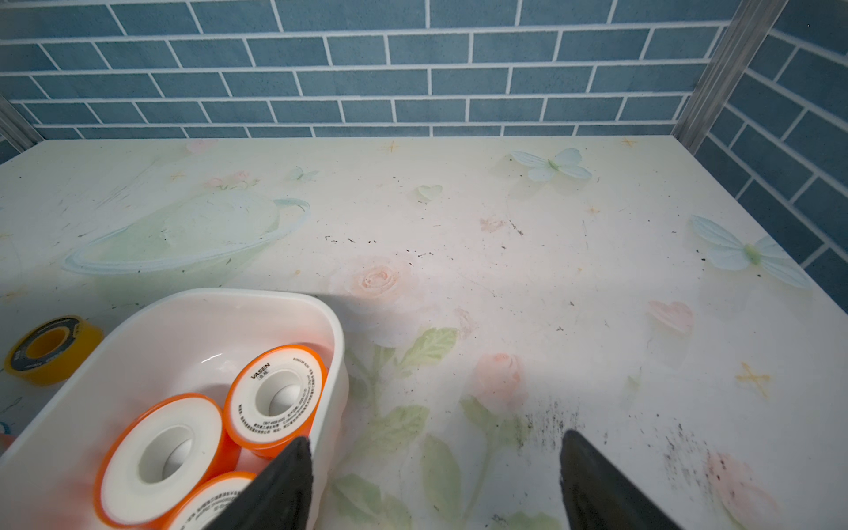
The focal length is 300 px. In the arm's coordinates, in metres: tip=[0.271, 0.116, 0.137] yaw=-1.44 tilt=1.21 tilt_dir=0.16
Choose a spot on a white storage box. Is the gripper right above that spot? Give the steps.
White storage box: pixel (183, 346)
Spot straight below the gripper: (442, 508)
Offset right in the image ~ -0.211 m
Offset up in the image ~ 0.096 m
Image right, in the arm's axes = (cos(yaw), sin(yaw)) = (cos(-1.44), sin(-1.44)) = (0.130, -0.991)
Image up, in the arm's axes = (-sin(yaw), cos(yaw)) = (0.991, 0.130)
Move = offset right * image right + offset up * image up = -0.211 * (0.130, -0.991) + 0.096 * (0.991, 0.130) = (0.068, 0.222) m
Target = tip + move = (0.271, 0.116) + (0.068, 0.222) = (0.339, 0.338) m
Distance to move = sqrt(0.068**2 + 0.222**2) = 0.232 m
Lined up (within 0.02 m)? 0.232 >= 0.02, so no
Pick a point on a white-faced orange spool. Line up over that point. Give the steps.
White-faced orange spool: pixel (278, 387)
Spot straight below the gripper: (442, 508)
Offset right in the image ~ -0.124 m
Offset up in the image ~ 0.067 m
Image right, in the arm's axes = (cos(yaw), sin(yaw)) = (cos(-1.44), sin(-1.44)) = (0.130, -0.991)
Image up, in the arm's axes = (-sin(yaw), cos(yaw)) = (0.991, 0.130)
Move = offset right * image right + offset up * image up = -0.124 * (0.130, -0.991) + 0.067 * (0.991, 0.130) = (0.050, 0.132) m
Target = tip + move = (0.271, 0.116) + (0.050, 0.132) = (0.321, 0.248) m
Distance to move = sqrt(0.050**2 + 0.132**2) = 0.141 m
Lined up before moving (within 0.02 m)? 0.141 >= 0.02, so no
